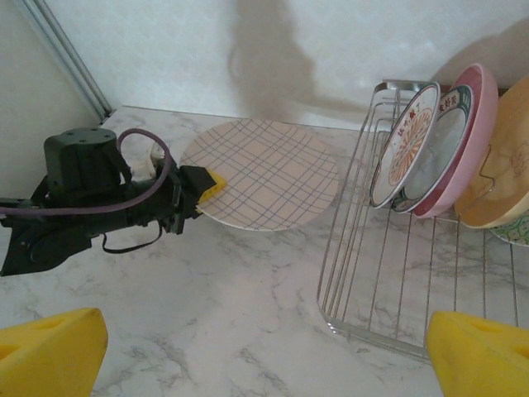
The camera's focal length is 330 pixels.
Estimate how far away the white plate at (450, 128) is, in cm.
39.3
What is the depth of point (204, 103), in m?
0.722
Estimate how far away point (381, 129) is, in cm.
60.2
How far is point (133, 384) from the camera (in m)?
0.406
